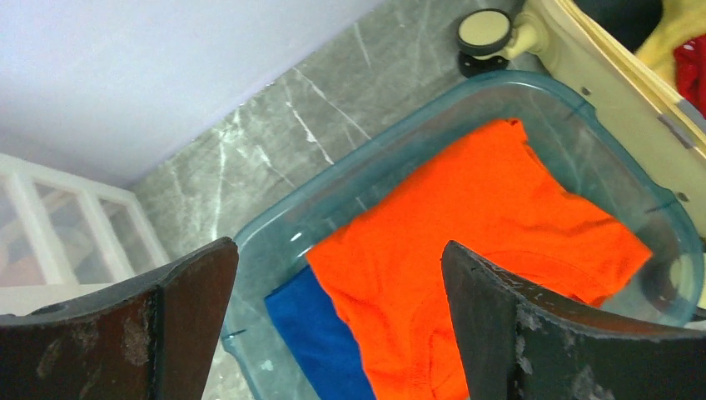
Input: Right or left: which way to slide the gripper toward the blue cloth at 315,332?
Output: Left.
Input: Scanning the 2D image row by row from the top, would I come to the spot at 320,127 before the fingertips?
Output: Yes.
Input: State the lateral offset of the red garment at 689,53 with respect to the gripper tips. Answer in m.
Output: 0.303 meters right.
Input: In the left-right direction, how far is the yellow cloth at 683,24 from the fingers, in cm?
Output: 31.2 centimeters right.
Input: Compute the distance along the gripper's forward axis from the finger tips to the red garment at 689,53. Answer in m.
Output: 0.224 meters.
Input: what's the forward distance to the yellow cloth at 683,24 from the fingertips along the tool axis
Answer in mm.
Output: 261 millimeters.
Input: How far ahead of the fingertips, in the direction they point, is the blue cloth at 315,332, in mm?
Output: 42 millimeters.
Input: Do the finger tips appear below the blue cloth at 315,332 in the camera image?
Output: No.
